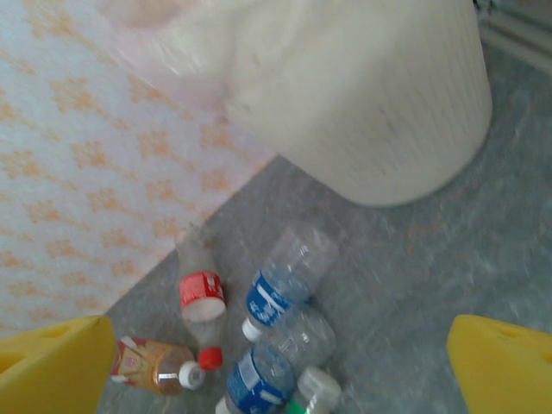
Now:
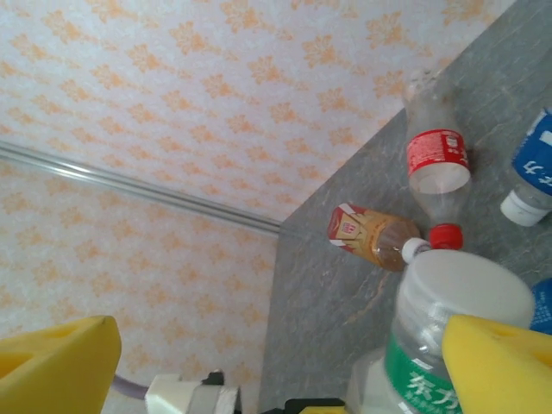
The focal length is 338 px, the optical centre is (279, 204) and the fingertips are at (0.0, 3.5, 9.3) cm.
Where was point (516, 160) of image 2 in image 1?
[245, 299]
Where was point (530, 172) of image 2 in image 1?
[252, 308]
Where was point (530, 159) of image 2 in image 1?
[252, 299]
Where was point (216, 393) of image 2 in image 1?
out of view
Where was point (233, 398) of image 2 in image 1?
out of view
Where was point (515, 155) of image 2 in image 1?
[247, 293]
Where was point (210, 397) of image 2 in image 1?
out of view
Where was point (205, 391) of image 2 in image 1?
out of view
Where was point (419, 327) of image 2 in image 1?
out of view
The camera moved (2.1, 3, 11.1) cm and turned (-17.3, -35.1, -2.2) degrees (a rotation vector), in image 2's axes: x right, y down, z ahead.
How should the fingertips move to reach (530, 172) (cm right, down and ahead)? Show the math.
Same point in image 1: (252, 308)
Lens distortion: small
With the camera's turn undone = (252, 308) rotated by (17.3, 35.1, 2.2) degrees = (473, 210)
Shift in x = 473 - 530 = -57 px
Pixels from centre = 473 - 279 = 194 px
Depth = (focal length · move right - pixels from centre · move ahead) / shift = (338 · 2.1 - 194 · 11.1) / (-57) = (709.8 - 2153.4) / (-57) = -1443.6 / (-57) = 25.3 cm
Right of the camera ≈ 19.0 cm
Down from the camera ≈ -2.4 cm
Offset = (right, down, depth) - fingertips = (19.0, -2.4, 25.3) - (0.0, 3.5, 9.3) = (19.0, -5.9, 16.0) cm
Is that point where the fingertips would close? no
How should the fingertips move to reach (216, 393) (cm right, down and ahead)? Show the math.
Same point in image 1: out of view, so can't triangulate
Depth by eye ≈ 16.6 cm
Right of the camera = (x - centre x) · depth / focal length = (216 - 279) · 16.6 / 338 = -3.1 cm
Down from the camera = (y - centre y) · depth / focal length = (393 - 204) · 16.6 / 338 = 9.3 cm
Offset = (right, down, depth) - fingertips = (-3.1, 9.3, 16.6) - (0.0, 3.5, 9.3) = (-3.1, 5.8, 7.3) cm
Is that point where the fingertips would close? no
